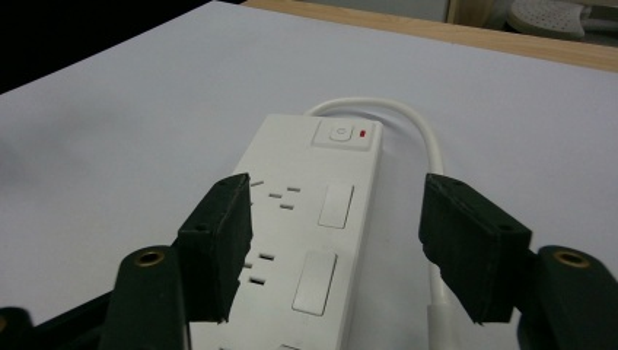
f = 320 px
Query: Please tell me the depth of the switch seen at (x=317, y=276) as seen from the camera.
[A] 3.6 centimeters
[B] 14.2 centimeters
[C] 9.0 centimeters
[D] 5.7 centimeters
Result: B
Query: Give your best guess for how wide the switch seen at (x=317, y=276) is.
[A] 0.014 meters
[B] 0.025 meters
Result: A
